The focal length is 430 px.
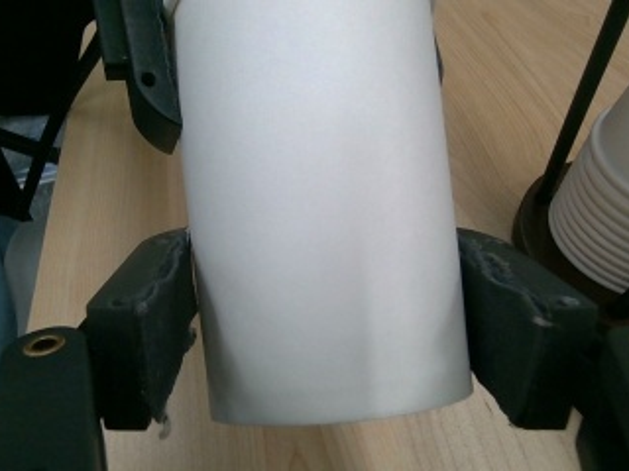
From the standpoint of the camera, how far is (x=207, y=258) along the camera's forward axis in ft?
0.281

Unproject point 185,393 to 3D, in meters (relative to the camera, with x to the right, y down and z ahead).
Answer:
(-0.058, 0.071, 0.188)

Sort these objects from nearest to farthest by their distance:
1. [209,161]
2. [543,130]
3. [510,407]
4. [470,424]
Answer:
[510,407]
[209,161]
[470,424]
[543,130]

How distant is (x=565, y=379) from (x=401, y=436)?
0.388 feet

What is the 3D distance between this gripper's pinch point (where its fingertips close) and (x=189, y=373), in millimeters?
114

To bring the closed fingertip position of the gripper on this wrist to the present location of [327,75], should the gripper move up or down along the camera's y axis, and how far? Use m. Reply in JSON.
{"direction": "up", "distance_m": 0.037}

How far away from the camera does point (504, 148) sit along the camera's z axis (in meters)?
0.263

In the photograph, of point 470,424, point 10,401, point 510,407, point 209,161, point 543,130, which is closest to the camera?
point 10,401

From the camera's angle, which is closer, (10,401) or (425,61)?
(10,401)

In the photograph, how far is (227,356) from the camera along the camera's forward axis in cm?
9.2

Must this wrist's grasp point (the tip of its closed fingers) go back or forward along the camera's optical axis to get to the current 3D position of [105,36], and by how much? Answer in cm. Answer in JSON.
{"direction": "forward", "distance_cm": 2.0}

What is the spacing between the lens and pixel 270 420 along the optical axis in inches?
3.53

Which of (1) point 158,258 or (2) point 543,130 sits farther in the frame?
(2) point 543,130

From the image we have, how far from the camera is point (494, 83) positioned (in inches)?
11.85

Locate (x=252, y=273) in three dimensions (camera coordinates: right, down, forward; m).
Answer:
(-0.012, 0.007, 0.082)

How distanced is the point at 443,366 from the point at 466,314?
0.045 feet

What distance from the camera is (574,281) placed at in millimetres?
195

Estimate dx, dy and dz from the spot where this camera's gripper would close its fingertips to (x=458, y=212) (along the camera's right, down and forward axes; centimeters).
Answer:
(7.7, -2.1, 12.4)

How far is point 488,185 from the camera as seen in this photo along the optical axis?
24.7cm

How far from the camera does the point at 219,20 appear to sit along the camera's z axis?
9.7cm

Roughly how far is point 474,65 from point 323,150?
0.285 metres

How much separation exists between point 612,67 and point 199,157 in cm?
31.6

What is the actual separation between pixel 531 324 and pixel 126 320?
63 millimetres

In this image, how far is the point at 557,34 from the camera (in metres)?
0.331

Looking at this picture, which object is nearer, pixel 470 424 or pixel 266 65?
pixel 266 65

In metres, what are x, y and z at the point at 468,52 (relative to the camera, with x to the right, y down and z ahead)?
(0.115, -0.137, 0.327)

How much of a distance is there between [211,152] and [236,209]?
0.081 ft
